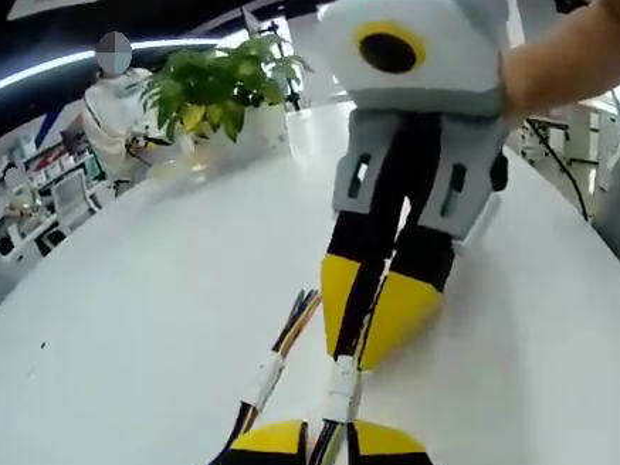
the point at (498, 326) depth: 14.2 centimeters.
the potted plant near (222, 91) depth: 56.0 centimeters.
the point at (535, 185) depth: 29.1 centimeters.
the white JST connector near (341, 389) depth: 12.1 centimeters.
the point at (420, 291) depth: 11.4 centimeters.
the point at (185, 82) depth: 54.6 centimeters.
